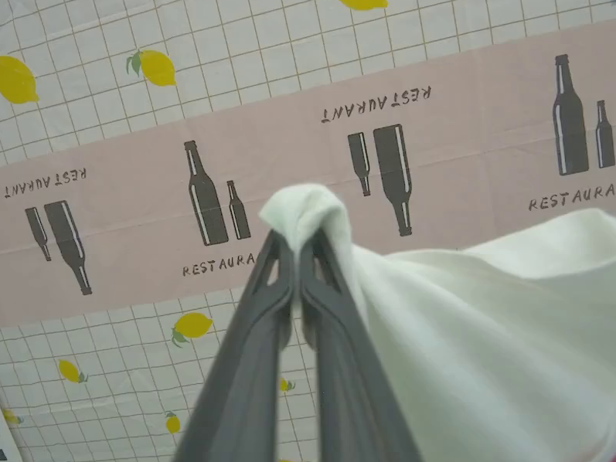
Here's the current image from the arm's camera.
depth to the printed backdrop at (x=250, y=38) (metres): 0.58
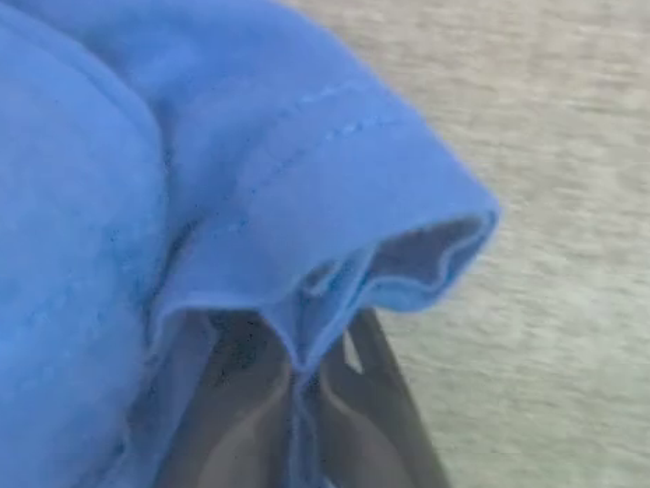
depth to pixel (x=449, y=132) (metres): 0.10
